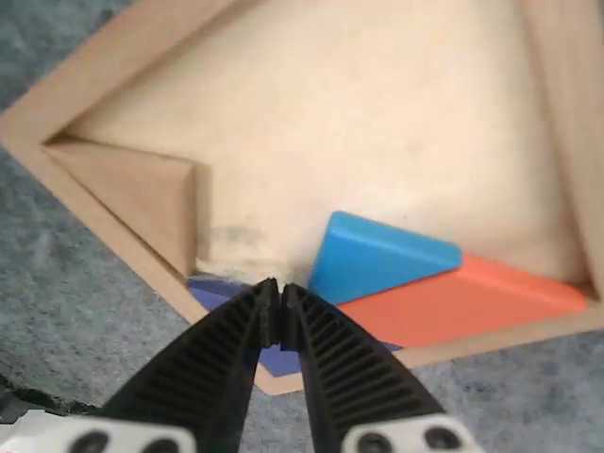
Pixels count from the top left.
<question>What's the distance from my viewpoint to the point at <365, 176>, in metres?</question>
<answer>0.106 metres</answer>
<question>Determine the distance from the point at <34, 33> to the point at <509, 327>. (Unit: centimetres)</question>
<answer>13.9 centimetres</answer>
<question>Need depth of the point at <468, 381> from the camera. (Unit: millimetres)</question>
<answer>151 millimetres</answer>
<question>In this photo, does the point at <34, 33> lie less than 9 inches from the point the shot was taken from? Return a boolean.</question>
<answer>true</answer>
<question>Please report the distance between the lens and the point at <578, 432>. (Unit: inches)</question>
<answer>6.3 inches</answer>
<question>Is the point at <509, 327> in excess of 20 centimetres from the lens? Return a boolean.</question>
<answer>false</answer>
